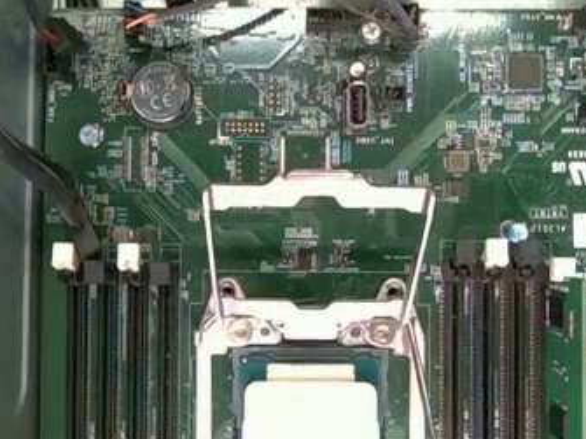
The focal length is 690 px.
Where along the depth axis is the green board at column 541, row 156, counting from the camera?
It's 9.2 in away.
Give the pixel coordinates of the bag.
I can't tell, because I don't see any bag.
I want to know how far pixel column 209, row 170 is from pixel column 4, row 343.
roughly 3.3 in
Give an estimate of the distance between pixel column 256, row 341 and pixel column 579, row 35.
Around 5.9 in.
